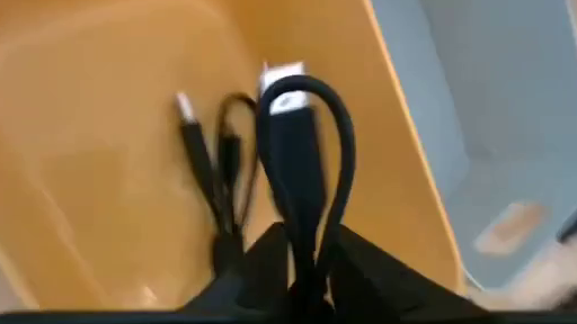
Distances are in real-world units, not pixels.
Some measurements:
range pixel (307, 293) to pixel (335, 258) ... 12 mm
pixel (10, 154) vs pixel (335, 258) nearer ... pixel (335, 258)
pixel (78, 117)/pixel (307, 293) farther from lens ... pixel (78, 117)
3D dist pixel (10, 154) to pixel (46, 300) ... 62 mm
d(pixel (475, 159), pixel (303, 35)) ... 184 mm
